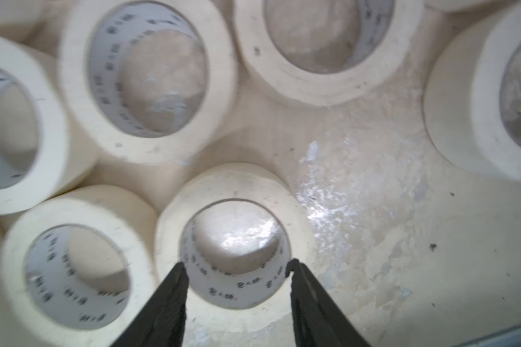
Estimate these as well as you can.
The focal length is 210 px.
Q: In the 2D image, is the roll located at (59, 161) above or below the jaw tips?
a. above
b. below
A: a
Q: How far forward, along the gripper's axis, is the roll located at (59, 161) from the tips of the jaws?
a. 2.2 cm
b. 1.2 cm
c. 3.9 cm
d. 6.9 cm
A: d
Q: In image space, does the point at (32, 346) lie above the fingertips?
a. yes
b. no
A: b
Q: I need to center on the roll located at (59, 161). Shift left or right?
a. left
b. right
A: a
